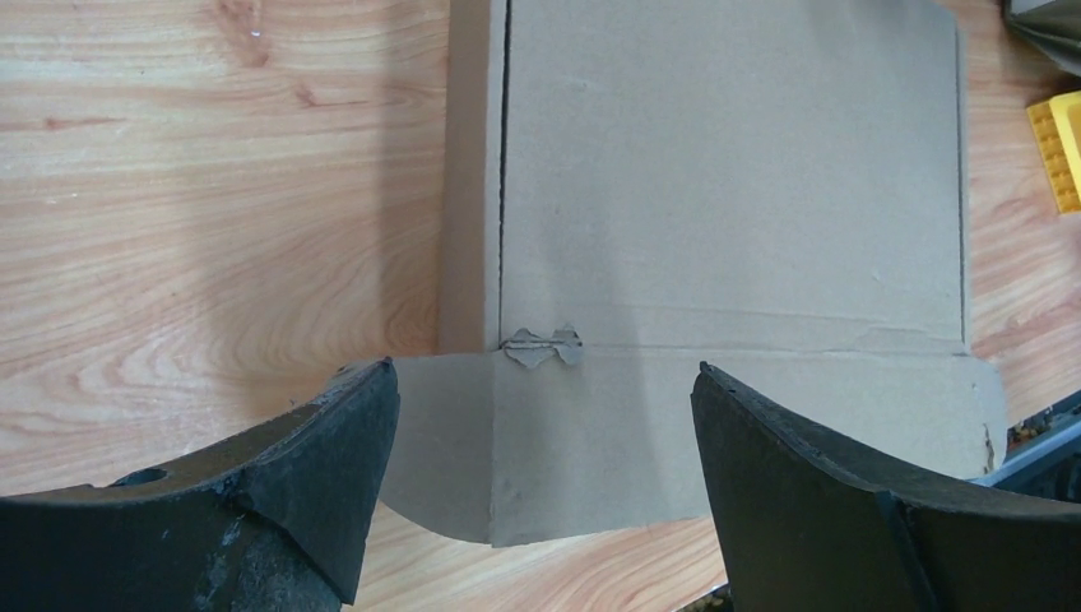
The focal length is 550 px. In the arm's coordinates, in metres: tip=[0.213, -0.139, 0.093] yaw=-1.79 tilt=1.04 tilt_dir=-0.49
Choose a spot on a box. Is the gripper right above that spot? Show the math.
Box: at (727, 191)
Going straight down, the gripper lands at: (514, 373)
Gap right in the image ~ 0.088 m
Gap up in the image ~ 0.070 m
Image right, in the arm's axes = (cos(yaw), sin(yaw)) = (cos(-1.79), sin(-1.79)) = (-0.217, -0.976)
Image up, in the arm's axes = (-sin(yaw), cos(yaw)) = (0.976, -0.217)
Move = gap right * image right + gap up * image up = 0.088 * (-0.217, -0.976) + 0.070 * (0.976, -0.217) = (0.049, -0.101) m
New position = tip + move = (0.213, -0.139) + (0.049, -0.101) = (0.262, -0.240) m
Length of the move = sqrt(0.049**2 + (-0.101)**2) = 0.112 m
Lined up (within 0.02 m)? 0.112 >= 0.02, so no
